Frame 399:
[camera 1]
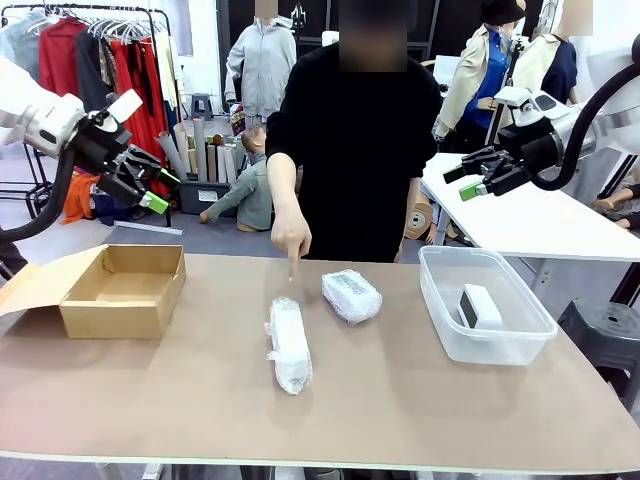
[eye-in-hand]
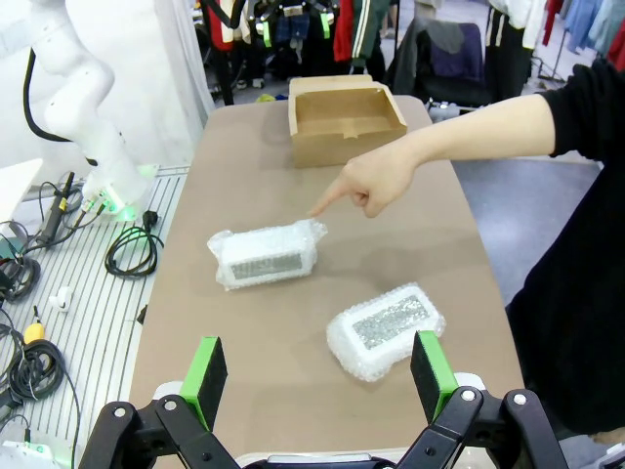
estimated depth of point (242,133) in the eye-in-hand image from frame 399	34.0 inches.
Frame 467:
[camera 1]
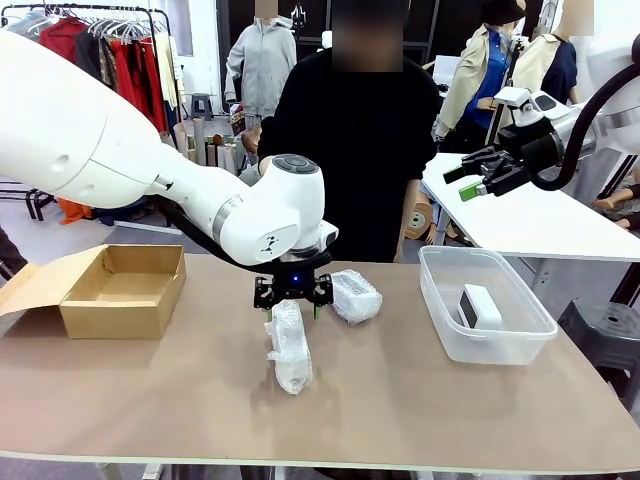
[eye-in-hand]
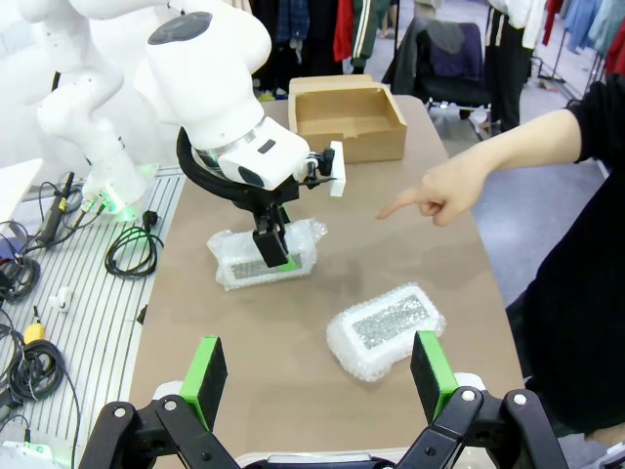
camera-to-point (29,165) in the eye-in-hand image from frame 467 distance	38.5 inches.
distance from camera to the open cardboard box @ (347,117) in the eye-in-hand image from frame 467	34.2 inches.
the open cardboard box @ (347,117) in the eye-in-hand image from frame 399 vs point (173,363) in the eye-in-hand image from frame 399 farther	The open cardboard box @ (347,117) in the eye-in-hand image from frame 399.
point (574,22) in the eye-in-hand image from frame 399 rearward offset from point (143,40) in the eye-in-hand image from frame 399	51.0 inches.
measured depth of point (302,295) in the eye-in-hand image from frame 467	22.1 inches.
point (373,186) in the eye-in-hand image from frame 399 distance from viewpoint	17.2 inches.
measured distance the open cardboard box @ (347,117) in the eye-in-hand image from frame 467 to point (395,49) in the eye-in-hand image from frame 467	61.8 inches.
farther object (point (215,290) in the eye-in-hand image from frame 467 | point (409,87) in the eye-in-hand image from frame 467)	Point (409,87) in the eye-in-hand image from frame 467.
